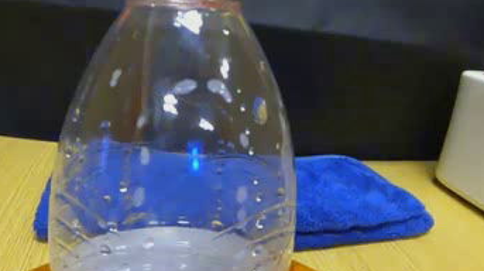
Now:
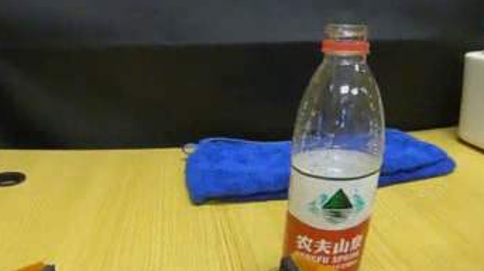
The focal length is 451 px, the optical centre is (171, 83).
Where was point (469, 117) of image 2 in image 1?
[455, 156]
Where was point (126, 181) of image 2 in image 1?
out of view
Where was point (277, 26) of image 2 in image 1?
out of view
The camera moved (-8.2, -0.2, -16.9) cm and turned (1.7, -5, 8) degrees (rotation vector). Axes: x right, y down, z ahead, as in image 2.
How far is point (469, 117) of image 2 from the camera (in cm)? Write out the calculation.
Same point in image 1: (455, 156)
Lens distortion: too large to triangulate
Depth ≈ 55.7 cm
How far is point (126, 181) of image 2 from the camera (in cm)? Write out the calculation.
Same point in image 1: out of view, so can't triangulate
Depth ≈ 54.3 cm
